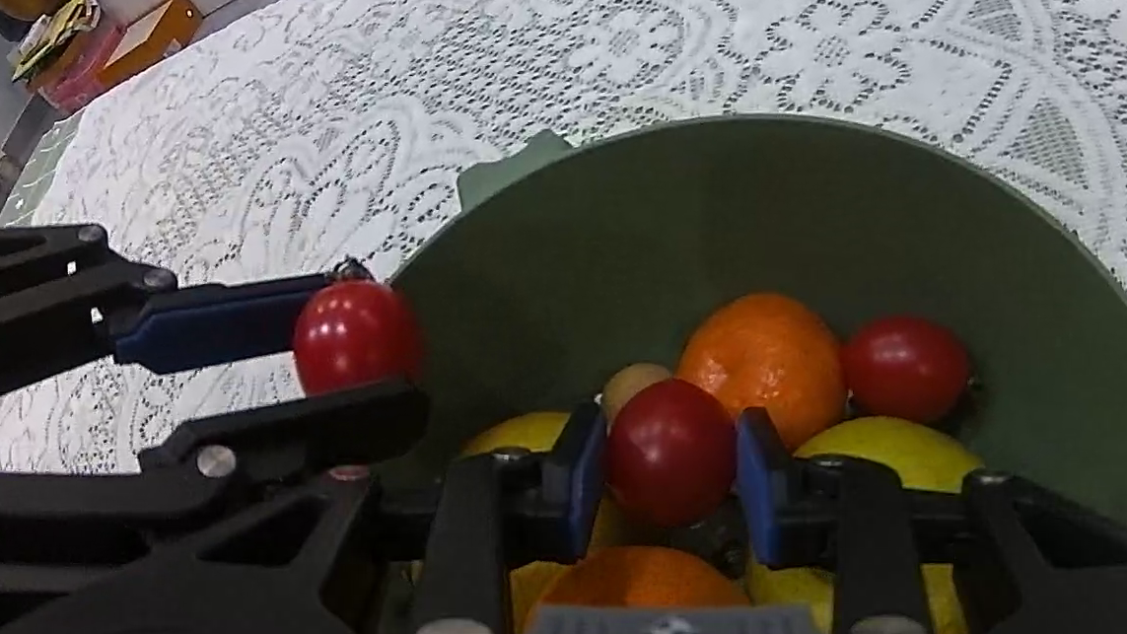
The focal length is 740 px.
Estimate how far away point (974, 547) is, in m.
0.079
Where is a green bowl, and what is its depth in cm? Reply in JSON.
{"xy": [588, 268], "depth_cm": 19.6}
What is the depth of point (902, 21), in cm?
28.5
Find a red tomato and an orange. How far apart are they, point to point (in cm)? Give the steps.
Red tomato: at (670, 442), depth ~ 13.7 cm
Orange: at (763, 349), depth ~ 18.0 cm
Difference across the image ~ 2.6 cm
Depth difference = 18.0 - 13.7 = 4.3 cm
Total distance = sqrt(difference across the image**2 + depth difference**2) = sqrt(2.6**2 + 4.3**2) = 5.0 cm
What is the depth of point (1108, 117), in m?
0.230
